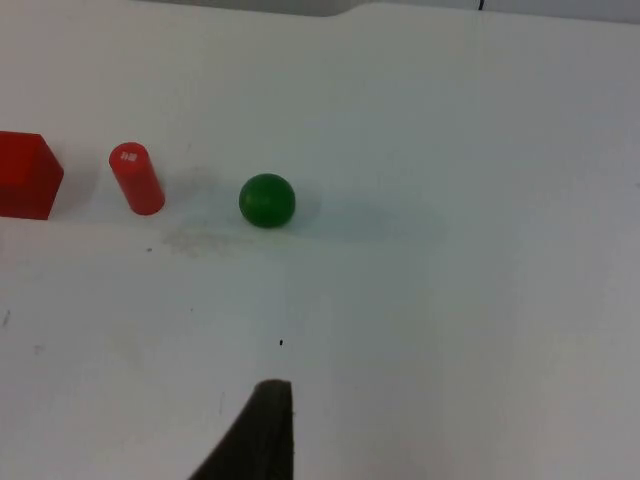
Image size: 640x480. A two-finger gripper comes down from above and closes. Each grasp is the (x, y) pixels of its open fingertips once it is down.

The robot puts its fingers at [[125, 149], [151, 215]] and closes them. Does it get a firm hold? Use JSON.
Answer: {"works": true}

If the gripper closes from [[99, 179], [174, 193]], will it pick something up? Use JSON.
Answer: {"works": true}

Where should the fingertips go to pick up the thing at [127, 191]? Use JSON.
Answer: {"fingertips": [[106, 192], [169, 170]]}

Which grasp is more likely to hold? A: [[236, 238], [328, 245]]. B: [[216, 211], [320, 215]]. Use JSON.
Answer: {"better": "B", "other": "misses"}

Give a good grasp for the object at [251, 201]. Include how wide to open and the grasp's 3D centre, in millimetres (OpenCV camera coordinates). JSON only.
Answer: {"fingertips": [[231, 223], [304, 198]], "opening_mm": 63, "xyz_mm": [-41, -37, 488]}

